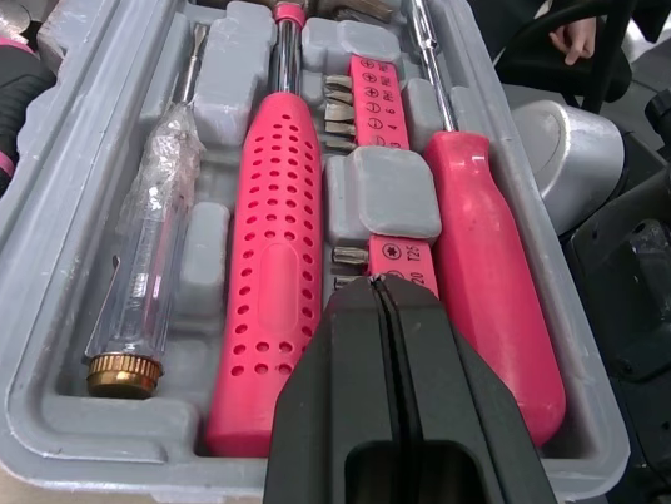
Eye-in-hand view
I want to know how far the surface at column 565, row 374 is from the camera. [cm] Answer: 10.7 cm
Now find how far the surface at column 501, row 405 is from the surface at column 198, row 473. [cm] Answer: 5.0 cm
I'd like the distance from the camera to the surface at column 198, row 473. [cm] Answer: 8.1 cm
